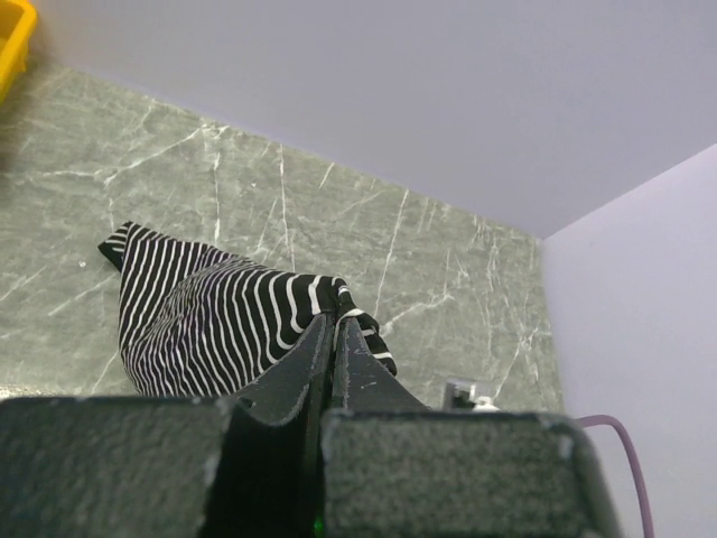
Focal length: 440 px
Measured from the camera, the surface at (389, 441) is 32 mm away.
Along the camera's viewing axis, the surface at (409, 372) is 651 mm out.
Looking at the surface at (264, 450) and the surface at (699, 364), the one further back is the surface at (699, 364).
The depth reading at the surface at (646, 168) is 745 mm.
